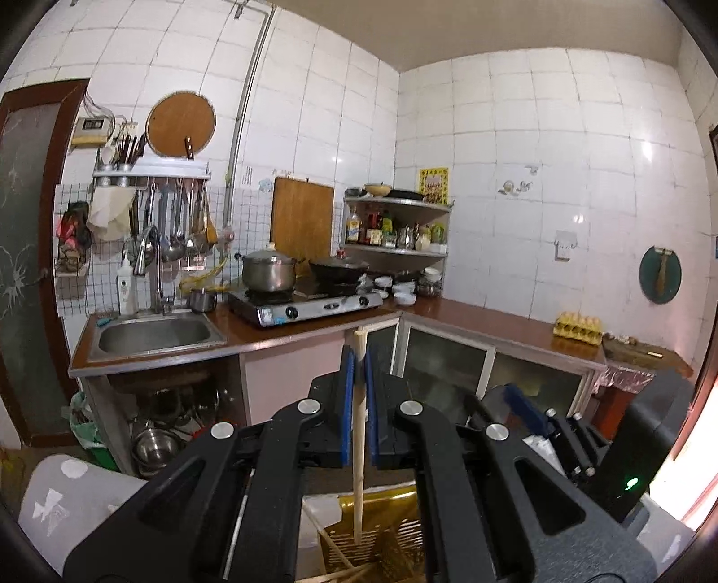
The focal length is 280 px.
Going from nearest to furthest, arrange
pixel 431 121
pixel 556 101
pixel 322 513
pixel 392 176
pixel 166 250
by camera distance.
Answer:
1. pixel 322 513
2. pixel 166 250
3. pixel 556 101
4. pixel 431 121
5. pixel 392 176

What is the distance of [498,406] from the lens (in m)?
0.181

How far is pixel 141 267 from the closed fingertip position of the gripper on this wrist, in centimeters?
100.6

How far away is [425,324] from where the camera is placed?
141.7cm

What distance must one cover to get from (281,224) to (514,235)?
144.7cm

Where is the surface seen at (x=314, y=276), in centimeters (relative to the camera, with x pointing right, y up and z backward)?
(-25.6, 5.1, -159.9)

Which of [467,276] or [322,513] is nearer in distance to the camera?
[322,513]

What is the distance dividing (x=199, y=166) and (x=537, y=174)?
1942 mm

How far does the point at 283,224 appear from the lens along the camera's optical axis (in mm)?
1528

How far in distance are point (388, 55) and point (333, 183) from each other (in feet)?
4.371

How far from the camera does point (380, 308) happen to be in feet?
4.948

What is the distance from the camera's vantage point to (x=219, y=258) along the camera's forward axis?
50.52 inches

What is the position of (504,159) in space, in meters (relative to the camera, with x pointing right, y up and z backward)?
(0.978, 0.848, -1.539)

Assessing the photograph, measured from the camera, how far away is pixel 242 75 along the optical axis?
44.25 inches

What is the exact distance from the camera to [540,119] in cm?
130.1

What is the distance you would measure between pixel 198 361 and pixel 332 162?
1.453m

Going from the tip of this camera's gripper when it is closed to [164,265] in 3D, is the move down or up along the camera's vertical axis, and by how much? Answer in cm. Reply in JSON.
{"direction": "up", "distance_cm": 12.9}

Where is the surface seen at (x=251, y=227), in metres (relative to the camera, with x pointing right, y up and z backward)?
(-0.584, 0.317, -1.404)

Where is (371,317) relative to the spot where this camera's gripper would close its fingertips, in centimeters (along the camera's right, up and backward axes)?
(6.0, -12.1, -121.1)

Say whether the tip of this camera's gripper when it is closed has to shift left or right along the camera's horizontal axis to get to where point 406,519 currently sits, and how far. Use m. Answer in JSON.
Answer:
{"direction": "right", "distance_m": 0.049}

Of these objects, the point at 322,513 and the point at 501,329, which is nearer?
the point at 322,513

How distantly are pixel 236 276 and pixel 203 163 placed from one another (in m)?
0.619

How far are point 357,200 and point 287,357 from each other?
1.157 metres

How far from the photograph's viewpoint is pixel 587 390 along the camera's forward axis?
826 millimetres

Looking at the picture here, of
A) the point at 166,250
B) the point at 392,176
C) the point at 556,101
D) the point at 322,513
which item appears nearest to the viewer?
the point at 322,513

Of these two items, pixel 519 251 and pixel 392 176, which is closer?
pixel 519 251

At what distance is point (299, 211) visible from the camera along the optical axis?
62.56 inches
